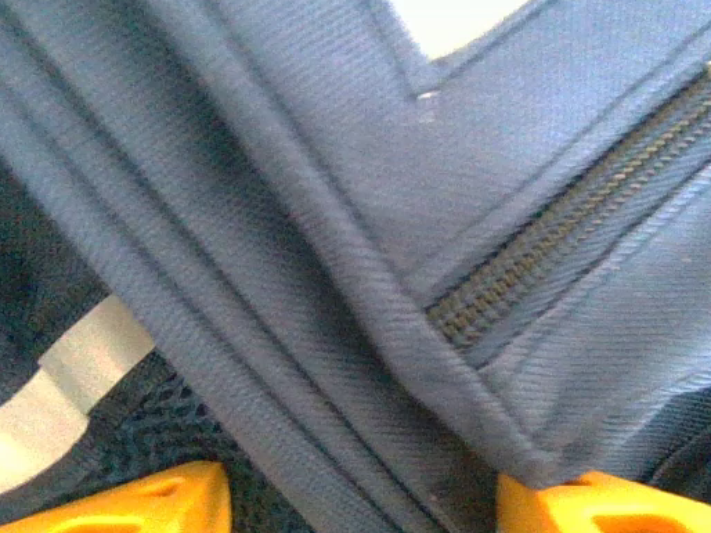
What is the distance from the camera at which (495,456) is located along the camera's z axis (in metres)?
0.078

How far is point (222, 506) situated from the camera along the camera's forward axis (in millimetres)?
88

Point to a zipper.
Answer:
[583, 218]

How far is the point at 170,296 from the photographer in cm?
7.2

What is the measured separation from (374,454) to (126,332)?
4.5 centimetres

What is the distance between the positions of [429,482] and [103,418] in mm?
53

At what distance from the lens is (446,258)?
0.239 ft

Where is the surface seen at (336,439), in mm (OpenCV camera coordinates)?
(-3, 25, 78)

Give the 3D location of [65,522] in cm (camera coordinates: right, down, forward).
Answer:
(-3.8, 3.4, 7.0)

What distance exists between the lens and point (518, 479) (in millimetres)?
79

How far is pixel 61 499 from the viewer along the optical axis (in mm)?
82

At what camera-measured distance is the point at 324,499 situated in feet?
0.264

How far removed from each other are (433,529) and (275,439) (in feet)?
0.096

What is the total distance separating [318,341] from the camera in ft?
0.253

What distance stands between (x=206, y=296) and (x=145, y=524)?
3.0cm
